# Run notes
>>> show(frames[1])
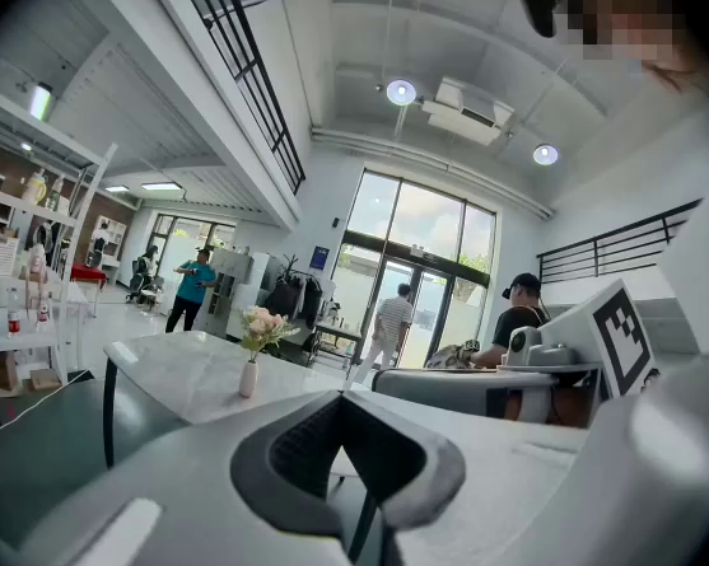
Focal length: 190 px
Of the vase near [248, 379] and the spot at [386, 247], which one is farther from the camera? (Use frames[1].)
The spot at [386, 247]

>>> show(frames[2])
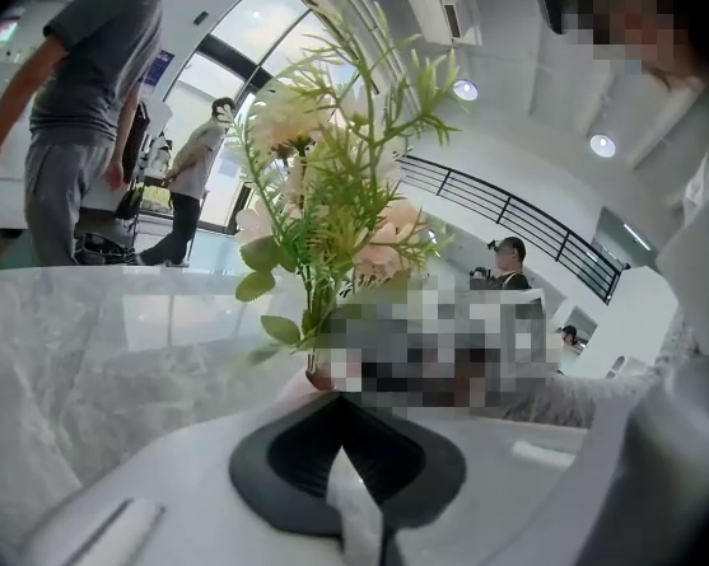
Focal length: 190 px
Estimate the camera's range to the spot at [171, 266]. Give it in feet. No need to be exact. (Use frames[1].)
About 12 feet

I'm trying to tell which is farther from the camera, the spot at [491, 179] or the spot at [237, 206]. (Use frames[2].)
The spot at [491, 179]

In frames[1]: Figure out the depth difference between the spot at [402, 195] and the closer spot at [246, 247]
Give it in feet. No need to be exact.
About 3 feet

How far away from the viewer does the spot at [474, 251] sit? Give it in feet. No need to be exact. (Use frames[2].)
About 14 feet

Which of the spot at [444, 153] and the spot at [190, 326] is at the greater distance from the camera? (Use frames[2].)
The spot at [444, 153]

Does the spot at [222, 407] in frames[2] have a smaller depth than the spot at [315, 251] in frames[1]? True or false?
True

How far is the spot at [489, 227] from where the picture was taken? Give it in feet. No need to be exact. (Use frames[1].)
About 14 feet

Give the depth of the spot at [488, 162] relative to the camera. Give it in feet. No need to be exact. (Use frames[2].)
About 12 feet

